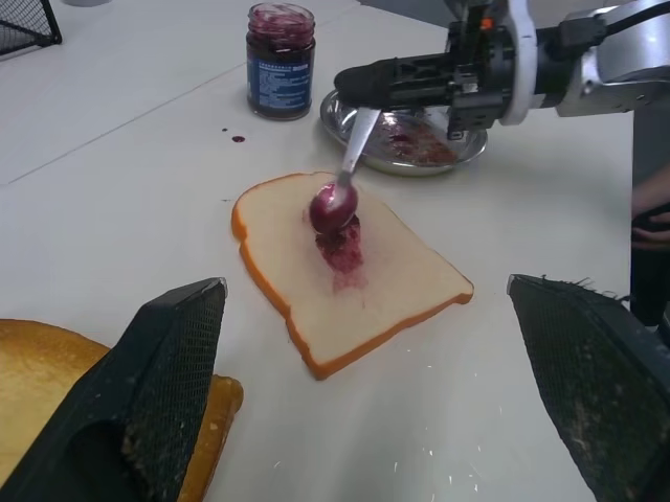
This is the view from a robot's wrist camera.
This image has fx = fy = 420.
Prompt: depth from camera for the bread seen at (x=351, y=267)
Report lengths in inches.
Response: ~9.6 inches

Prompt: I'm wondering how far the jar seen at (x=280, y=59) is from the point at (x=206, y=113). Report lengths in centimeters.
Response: ~8.6 centimeters

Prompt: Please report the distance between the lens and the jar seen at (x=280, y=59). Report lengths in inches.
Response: ~12.9 inches

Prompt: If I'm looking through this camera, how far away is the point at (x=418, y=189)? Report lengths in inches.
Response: ~12.7 inches

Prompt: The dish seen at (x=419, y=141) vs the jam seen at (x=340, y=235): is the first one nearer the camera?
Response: no

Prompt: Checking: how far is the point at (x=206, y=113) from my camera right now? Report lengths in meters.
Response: ~0.367 meters

